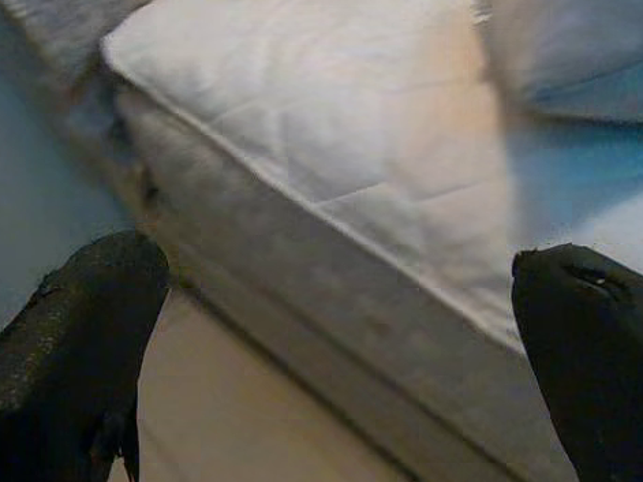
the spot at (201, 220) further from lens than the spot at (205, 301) nope
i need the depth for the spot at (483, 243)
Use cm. 40.3cm
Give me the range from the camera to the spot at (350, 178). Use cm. 47.8cm
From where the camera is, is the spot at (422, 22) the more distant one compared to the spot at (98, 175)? nope
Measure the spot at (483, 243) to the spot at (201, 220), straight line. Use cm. 49.5cm
